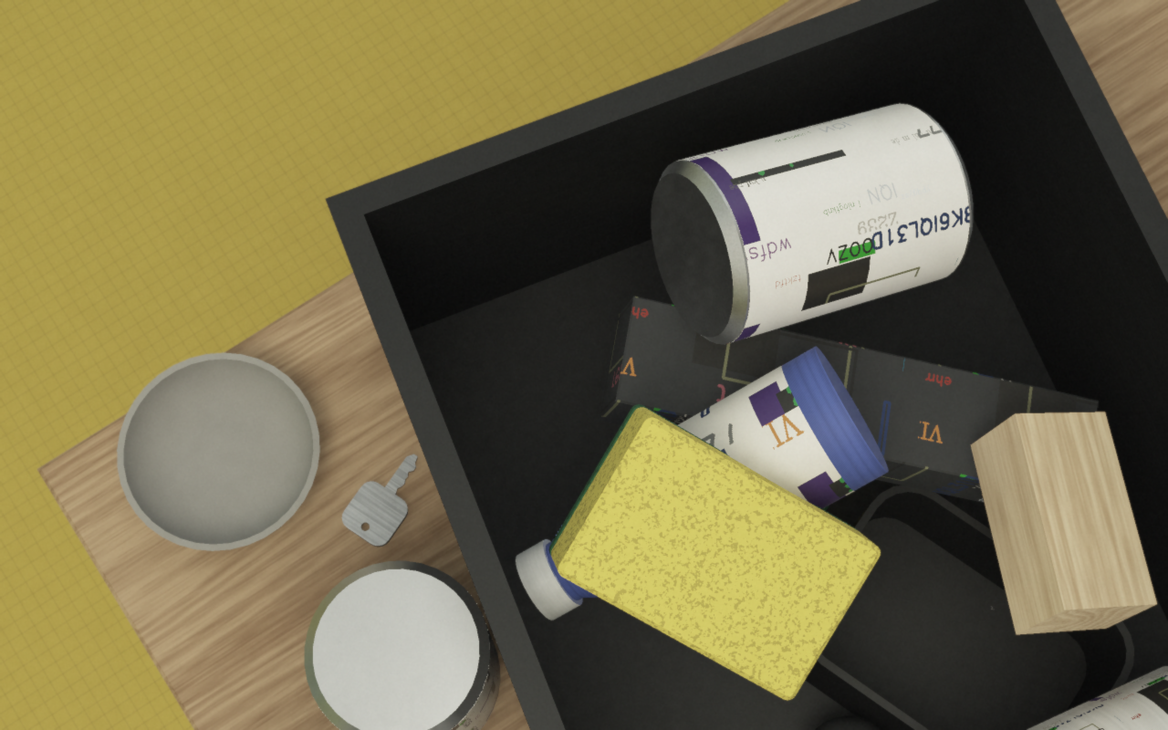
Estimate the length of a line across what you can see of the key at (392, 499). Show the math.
Real size ≈ 2.3 cm
Edges: (367, 482), (407, 509)
Size in pixels = √((407 − 367)² + (509 − 482)²) = 48 px
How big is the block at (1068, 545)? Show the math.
Real size ≈ 8.6 cm
Edges: (1037, 414), (1088, 628)
Size in pixels = √((1088 − 1037)² + (628 − 414)²) = 220 px
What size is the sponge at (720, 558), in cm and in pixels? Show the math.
Real size ≈ 10.7 cm
Edges: (588, 482), (837, 626)
Size in pixels = √((837 − 588)² + (626 − 482)²) = 288 px
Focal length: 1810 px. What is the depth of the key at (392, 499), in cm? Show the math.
Distance = focal length × real size ÷ size in pixels = 1810 × 2.3 ÷ 48 = 86.7 cm
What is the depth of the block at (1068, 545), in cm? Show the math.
Distance = focal length × real size ÷ size in pixels = 1810 × 8.6 ÷ 220 = 70.8 cm
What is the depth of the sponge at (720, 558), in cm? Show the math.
Distance = focal length × real size ÷ size in pixels = 1810 × 10.7 ÷ 288 = 67.2 cm
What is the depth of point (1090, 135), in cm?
71.2
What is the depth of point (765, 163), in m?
0.690
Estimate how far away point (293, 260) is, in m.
1.578
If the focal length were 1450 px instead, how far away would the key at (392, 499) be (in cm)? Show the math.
Distance = focal length × real size ÷ size in pixels = 1450 × 2.3 ÷ 48 = 69.5 cm
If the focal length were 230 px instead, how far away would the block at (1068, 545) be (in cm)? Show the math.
Distance = focal length × real size ÷ size in pixels = 230 × 8.6 ÷ 220 = 9.0 cm
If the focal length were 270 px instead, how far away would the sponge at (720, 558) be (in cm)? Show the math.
Distance = focal length × real size ÷ size in pixels = 270 × 10.7 ÷ 288 = 10.0 cm
